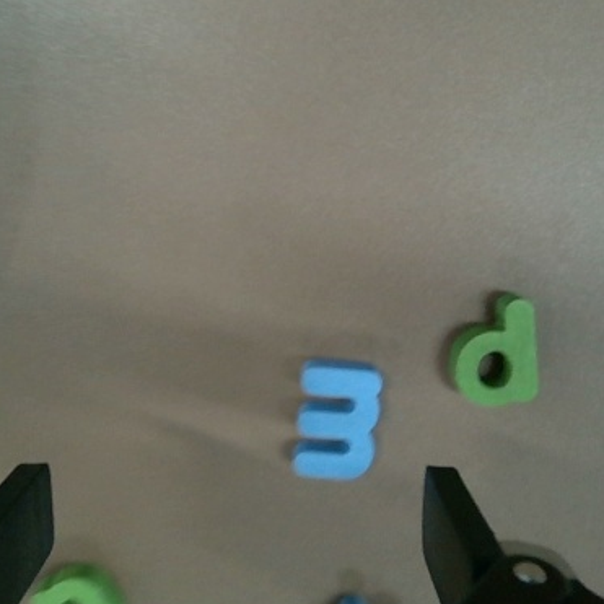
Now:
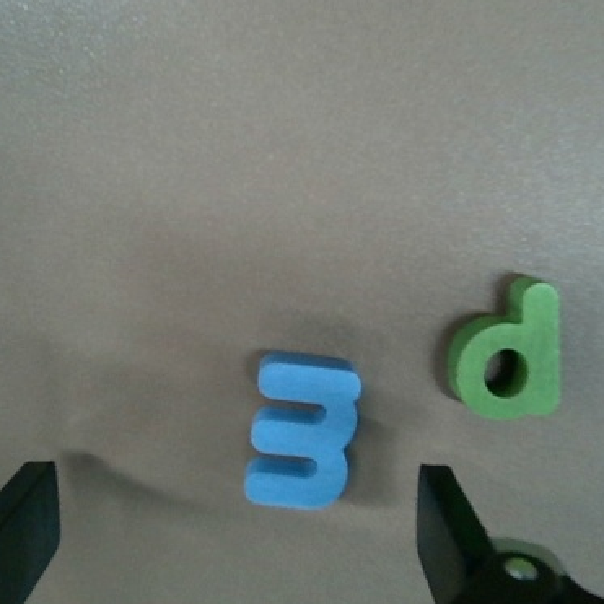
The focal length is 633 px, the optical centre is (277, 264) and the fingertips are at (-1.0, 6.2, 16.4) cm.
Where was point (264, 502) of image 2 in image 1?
[310, 474]
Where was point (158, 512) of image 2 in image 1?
[227, 480]
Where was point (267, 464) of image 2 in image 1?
[310, 445]
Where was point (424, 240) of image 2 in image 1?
[427, 266]
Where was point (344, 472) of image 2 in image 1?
[371, 450]
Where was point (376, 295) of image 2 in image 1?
[391, 312]
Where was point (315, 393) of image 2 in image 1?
[345, 390]
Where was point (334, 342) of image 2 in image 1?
[360, 348]
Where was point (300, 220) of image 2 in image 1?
[329, 254]
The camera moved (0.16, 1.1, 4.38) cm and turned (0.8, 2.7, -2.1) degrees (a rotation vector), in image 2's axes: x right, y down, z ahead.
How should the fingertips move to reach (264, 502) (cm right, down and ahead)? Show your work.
In image 1: (310, 474)
Lens distortion: small, but the parallax is too slight for a reliable depth
Depth ≈ 15.2 cm
Right of the camera = (x - centre x) · depth / focal length = (264 - 277) · 15.2 / 633 = -0.3 cm
Down from the camera = (y - centre y) · depth / focal length = (502 - 264) · 15.2 / 633 = 5.7 cm
From the fingertips = (right, down, depth) - fingertips = (-0.3, 5.7, 15.2) - (-1.0, 6.2, 16.4) = (0.7, -0.5, -1.2) cm
Would closing now pinch that exact spot? yes
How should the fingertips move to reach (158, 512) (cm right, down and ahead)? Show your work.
In image 1: (227, 480)
Lens distortion: small
With the camera's turn undone = (227, 480) rotated by (-0.8, -2.7, 2.1) degrees = (188, 489)
Parallax in x = 188 - 158 = 30 px
Pixels from centre = 188 - 277 = -89 px
Depth = (focal length · move right - pixels from centre · move ahead) / parallax = (633 · 0.16 - (-89) · 4.38) / 30 = (101.28 - (-389.82)) / 30 = 491.1 / 30 = 16.4 cm
Right of the camera = (x - centre x) · depth / focal length = (158 - 277) · 16.4 / 633 = -3.1 cm
Down from the camera = (y - centre y) · depth / focal length = (512 - 264) · 16.4 / 633 = 6.4 cm
From the fingertips = (right, down, depth) - fingertips = (-3.1, 6.4, 16.4) - (-1.0, 6.2, 16.4) = (-2.1, 0.2, 0.0) cm
Would closing now pinch that exact spot? maybe
